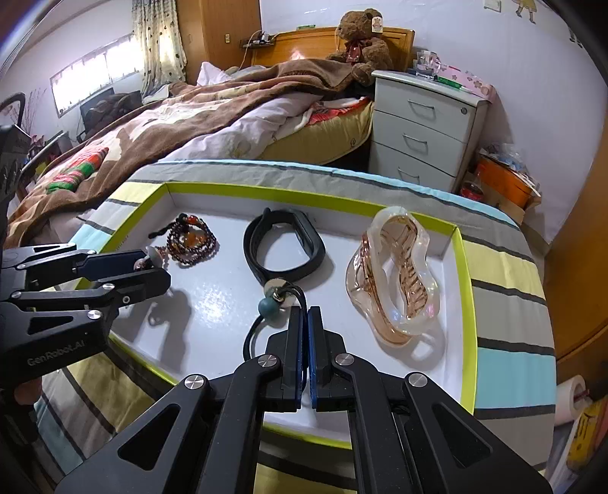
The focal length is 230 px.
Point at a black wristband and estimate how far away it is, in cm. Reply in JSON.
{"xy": [311, 242], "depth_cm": 16.2}
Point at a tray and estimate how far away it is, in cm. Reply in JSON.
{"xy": [180, 333], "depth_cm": 13.7}
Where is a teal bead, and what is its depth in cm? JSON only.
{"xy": [269, 307], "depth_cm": 13.5}
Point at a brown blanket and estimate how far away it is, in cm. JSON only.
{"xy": [159, 127], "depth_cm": 58.1}
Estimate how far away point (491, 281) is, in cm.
15.1
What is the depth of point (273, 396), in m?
0.065
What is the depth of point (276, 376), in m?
0.073
